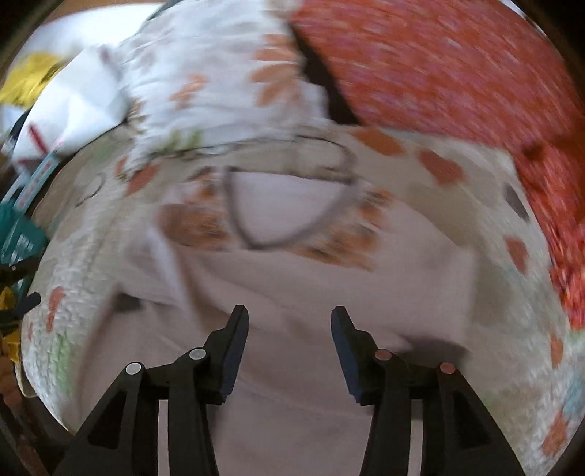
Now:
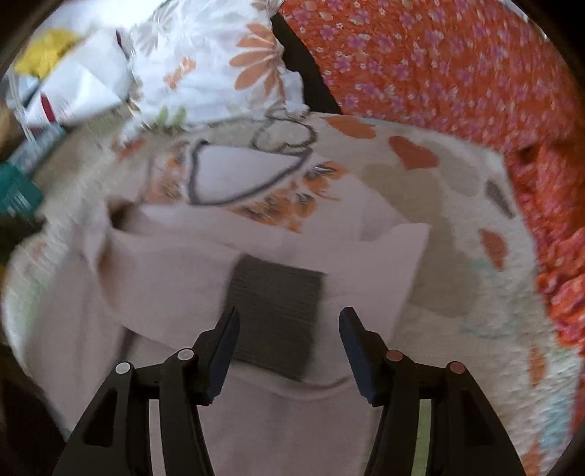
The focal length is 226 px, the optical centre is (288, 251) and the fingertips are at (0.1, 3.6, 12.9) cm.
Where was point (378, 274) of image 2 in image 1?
[446, 302]
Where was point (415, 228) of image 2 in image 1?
[468, 254]
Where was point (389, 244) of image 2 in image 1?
[449, 273]
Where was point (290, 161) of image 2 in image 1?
[338, 189]
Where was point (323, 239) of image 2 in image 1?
[394, 274]
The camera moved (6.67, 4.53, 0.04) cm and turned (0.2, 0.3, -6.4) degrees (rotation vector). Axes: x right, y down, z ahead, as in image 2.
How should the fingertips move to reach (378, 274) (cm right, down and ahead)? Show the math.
Same point in image 1: (446, 302)
Lens distortion: too large to triangulate
Estimated depth: about 17.1 cm
Right of the camera: about 7.2 cm
Down from the camera: about 1.8 cm
From the fingertips = (right, down, depth) - fingertips = (7.2, 1.8, 17.1) - (0.1, 3.6, 12.9) = (7.1, -1.8, 4.2) cm
Is that point where the fingertips would close? no
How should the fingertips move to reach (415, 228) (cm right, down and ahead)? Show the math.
Same point in image 1: (468, 254)
Lens distortion: too large to triangulate
Estimated depth: about 19.1 cm
Right of the camera: about 12.2 cm
Down from the camera: about -2.2 cm
From the fingertips = (right, down, depth) - fingertips = (12.2, -2.2, 19.1) - (0.1, 3.6, 12.9) = (12.1, -5.8, 6.2) cm
Is that point where the fingertips would close? no
